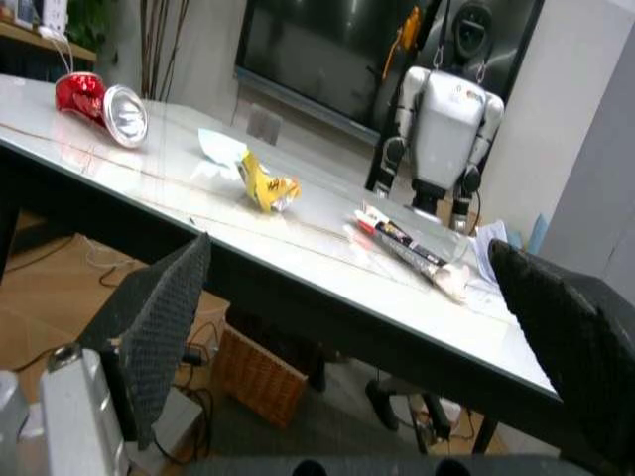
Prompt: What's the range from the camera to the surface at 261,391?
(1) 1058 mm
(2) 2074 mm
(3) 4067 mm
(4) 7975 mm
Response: 1

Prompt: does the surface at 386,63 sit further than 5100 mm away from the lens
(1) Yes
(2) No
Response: 2

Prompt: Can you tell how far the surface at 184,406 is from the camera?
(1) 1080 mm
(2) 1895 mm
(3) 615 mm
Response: 1

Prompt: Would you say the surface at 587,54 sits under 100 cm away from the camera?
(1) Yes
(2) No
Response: 2

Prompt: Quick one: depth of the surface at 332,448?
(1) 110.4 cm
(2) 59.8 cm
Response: 1

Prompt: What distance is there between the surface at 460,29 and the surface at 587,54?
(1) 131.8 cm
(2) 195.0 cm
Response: 2

